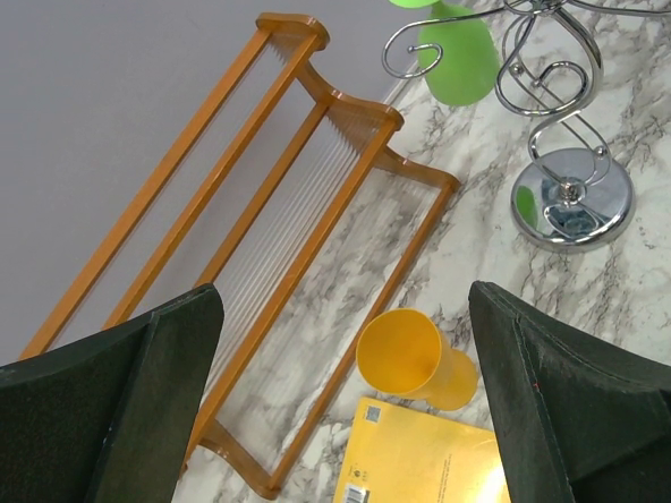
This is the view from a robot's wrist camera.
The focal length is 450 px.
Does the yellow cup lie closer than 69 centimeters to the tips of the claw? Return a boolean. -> True
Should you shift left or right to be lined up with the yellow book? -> right
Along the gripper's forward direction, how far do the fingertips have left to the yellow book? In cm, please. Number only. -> 5.4
